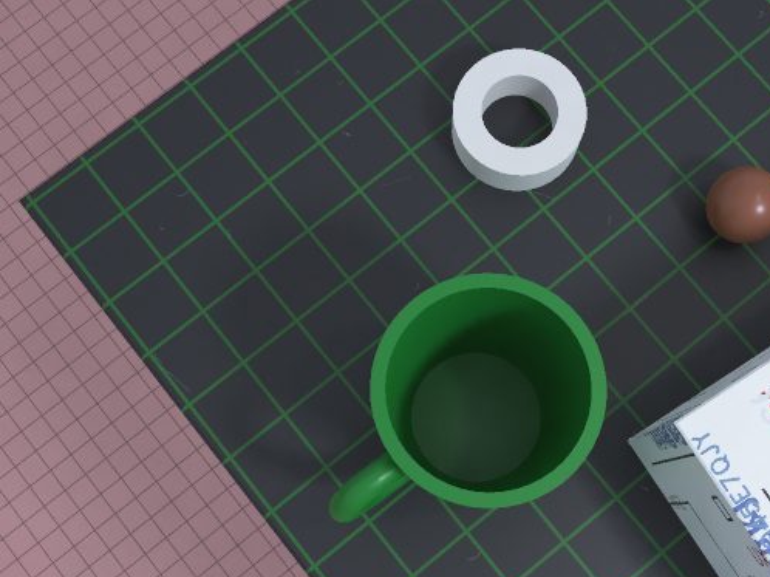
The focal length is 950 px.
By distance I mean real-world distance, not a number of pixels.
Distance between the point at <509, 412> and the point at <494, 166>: 0.10 meters
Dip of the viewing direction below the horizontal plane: 76 degrees
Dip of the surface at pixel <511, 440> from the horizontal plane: 0 degrees
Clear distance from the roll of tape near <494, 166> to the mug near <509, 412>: 0.06 meters
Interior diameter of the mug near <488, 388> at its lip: 0.07 meters
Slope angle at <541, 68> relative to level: 0 degrees
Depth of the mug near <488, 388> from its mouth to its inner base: 0.09 meters
